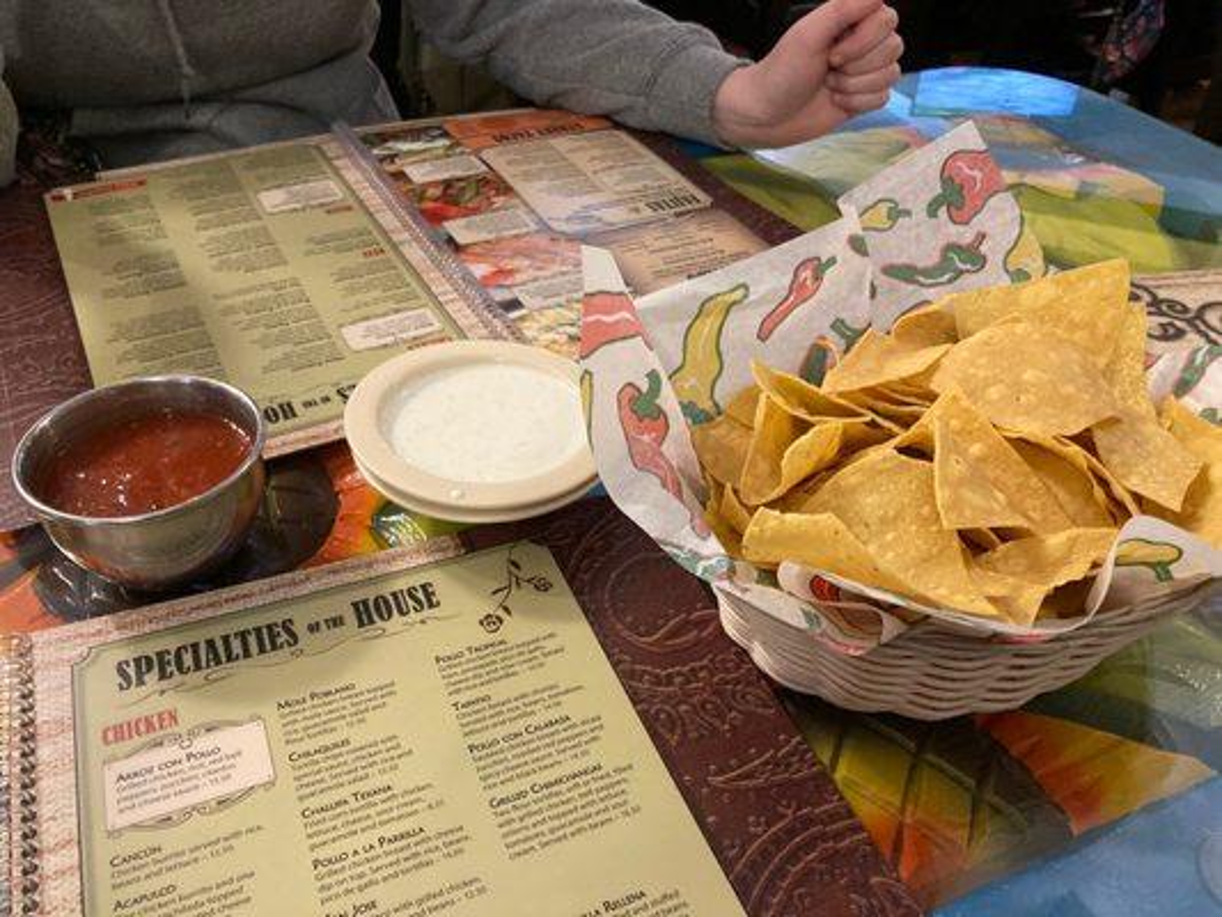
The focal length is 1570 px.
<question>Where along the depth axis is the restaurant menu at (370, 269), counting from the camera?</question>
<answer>approximately 852 millimeters</answer>
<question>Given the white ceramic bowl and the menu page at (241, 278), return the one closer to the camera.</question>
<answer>the white ceramic bowl</answer>
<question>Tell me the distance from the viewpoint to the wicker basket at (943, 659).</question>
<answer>approximately 562 millimeters</answer>
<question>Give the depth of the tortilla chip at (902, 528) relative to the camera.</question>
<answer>approximately 574 millimeters</answer>
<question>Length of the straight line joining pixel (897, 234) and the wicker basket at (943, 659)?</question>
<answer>approximately 226 millimeters</answer>
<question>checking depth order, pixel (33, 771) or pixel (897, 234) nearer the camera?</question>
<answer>pixel (33, 771)</answer>
